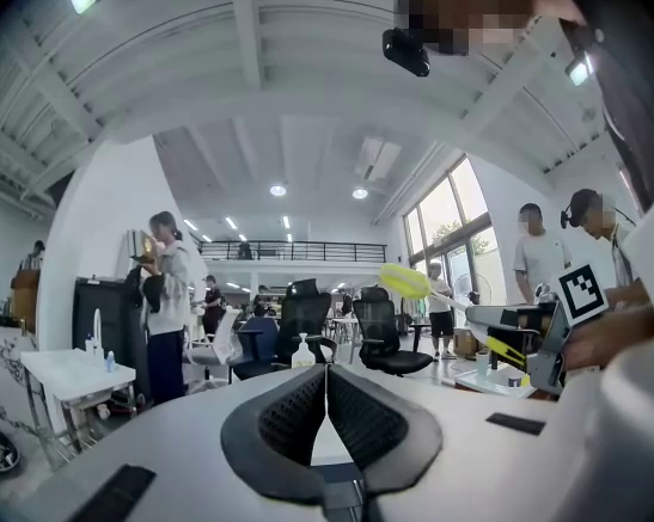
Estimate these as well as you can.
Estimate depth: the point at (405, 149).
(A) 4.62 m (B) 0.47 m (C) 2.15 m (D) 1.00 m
(A)
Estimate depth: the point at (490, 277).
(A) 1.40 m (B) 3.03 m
(B)
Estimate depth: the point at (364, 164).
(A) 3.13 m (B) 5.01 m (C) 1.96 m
(B)
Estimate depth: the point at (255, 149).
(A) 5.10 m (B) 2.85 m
(A)
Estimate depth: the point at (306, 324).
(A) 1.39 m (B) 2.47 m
(A)
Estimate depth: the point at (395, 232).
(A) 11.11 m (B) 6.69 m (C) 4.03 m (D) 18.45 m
(B)
